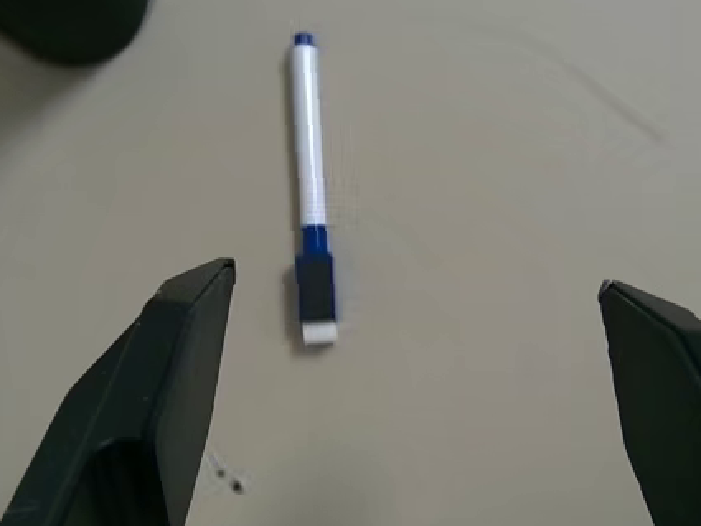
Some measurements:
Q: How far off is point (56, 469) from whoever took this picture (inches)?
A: 2.9 in
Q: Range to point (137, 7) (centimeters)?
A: 24.2 cm
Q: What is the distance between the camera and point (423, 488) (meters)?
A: 0.223 m
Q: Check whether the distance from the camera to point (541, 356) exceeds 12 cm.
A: Yes
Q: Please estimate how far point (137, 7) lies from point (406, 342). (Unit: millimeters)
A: 159 mm
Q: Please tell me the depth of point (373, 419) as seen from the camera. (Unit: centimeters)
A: 22.7 cm
